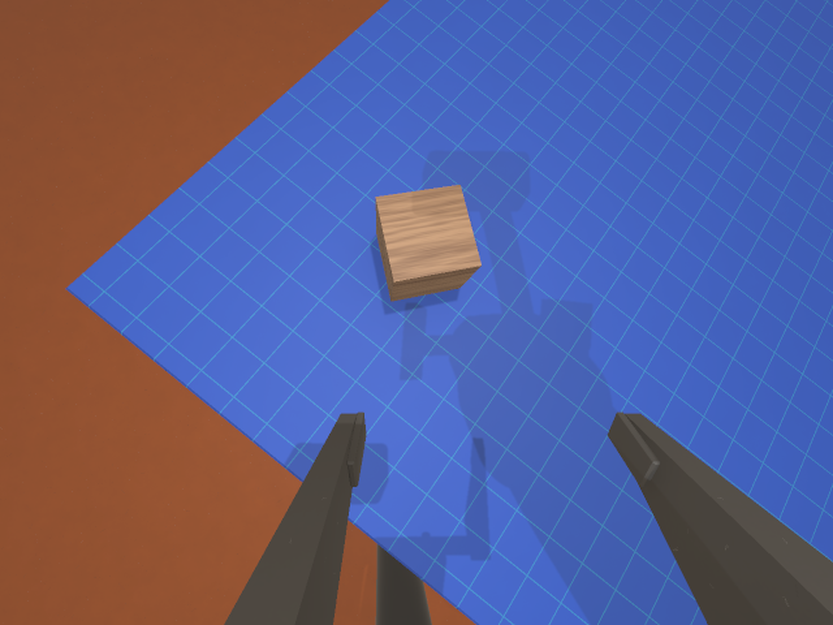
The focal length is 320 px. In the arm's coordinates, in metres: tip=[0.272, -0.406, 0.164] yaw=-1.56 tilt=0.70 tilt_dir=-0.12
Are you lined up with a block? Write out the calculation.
Block: pixel (426, 241)
Spot straight below the gripper: (427, 393)
Gap right in the image ~ -0.008 m
Gap up in the image ~ 0.089 m
Image right, in the arm's axes = (cos(yaw), sin(yaw)) = (cos(-1.56), sin(-1.56)) = (0.011, -1.000)
Image up, in the arm's axes = (-sin(yaw), cos(yaw)) = (1.000, 0.011)
Move = gap right * image right + gap up * image up = -0.008 * (0.011, -1.000) + 0.089 * (1.000, 0.011) = (0.089, 0.009) m
Goal = tip + move = (0.272, -0.406) + (0.089, 0.009) = (0.361, -0.397) m
Distance to move = sqrt(0.089**2 + 0.009**2) = 0.089 m
Lined up (within 0.02 m)? 0.089 >= 0.02, so no
